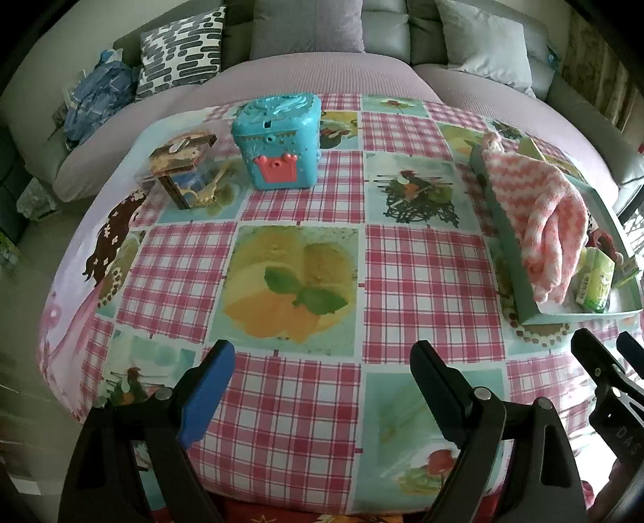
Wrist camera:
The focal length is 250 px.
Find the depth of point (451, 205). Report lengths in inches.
9.1 in
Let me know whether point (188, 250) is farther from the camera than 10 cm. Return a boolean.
True
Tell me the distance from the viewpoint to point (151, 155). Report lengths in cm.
22.3 cm
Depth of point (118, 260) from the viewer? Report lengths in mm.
227 mm
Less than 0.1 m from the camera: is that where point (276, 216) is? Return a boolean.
False
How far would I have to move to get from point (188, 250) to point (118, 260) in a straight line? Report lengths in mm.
114 mm
